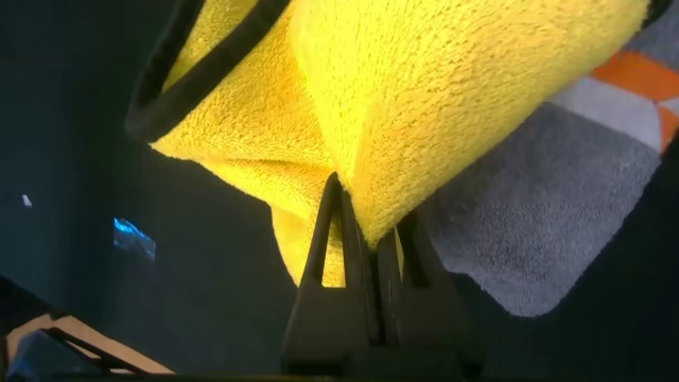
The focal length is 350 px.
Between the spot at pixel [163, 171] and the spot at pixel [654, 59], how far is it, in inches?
roughly 13.8 in
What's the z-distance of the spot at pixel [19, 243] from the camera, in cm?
44.7 cm, roughly.
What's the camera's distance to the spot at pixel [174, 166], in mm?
Roughly 317 mm from the viewpoint.
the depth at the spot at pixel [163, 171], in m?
Looks like 0.323 m.
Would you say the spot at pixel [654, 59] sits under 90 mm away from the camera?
nope
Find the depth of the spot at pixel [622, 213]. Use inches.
Approximately 6.5 in.
